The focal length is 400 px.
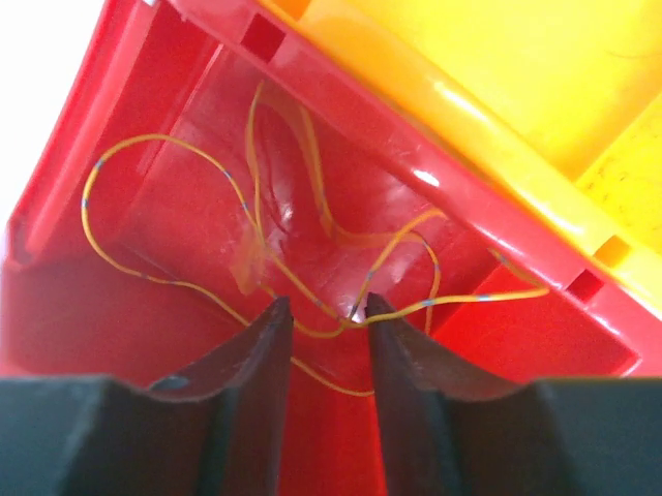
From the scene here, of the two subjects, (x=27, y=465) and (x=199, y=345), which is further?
(x=199, y=345)

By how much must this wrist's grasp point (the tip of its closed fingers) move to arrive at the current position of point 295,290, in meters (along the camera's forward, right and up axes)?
(0.027, -0.015, 0.001)

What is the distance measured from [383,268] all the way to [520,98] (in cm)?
8.1

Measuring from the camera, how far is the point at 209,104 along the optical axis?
0.15 meters

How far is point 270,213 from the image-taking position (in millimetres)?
163

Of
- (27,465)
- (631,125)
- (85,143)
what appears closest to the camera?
(27,465)

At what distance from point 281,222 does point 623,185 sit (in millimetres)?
131

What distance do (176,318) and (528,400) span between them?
0.487ft

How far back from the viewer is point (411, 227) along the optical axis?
16.1cm

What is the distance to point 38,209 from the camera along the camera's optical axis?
12.7cm

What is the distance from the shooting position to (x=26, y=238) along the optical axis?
5.15 inches

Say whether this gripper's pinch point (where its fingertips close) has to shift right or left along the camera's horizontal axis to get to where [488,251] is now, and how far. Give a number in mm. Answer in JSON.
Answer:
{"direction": "right", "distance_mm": 64}

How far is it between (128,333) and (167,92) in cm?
8.5

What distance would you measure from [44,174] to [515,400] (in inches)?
5.50

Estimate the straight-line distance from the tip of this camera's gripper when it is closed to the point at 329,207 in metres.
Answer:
0.04

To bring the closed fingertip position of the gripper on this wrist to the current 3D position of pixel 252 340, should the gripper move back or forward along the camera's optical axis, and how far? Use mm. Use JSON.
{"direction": "back", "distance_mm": 48}

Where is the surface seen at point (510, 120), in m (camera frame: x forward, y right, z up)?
(0.145, 0.064, 0.048)

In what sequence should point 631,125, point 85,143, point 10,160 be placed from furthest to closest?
point 10,160 > point 631,125 > point 85,143

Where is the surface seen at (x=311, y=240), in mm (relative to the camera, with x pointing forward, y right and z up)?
(167, -8, 5)

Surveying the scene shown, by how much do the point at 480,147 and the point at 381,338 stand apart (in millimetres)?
59

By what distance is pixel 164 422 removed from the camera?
1.91 inches

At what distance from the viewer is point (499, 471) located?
0.04 meters

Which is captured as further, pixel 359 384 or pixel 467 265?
pixel 359 384

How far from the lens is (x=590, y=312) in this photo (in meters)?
0.09

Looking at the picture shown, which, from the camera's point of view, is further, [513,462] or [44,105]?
[44,105]

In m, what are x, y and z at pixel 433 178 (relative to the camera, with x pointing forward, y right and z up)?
(0.087, 0.022, 0.016)

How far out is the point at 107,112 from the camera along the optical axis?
0.382 ft
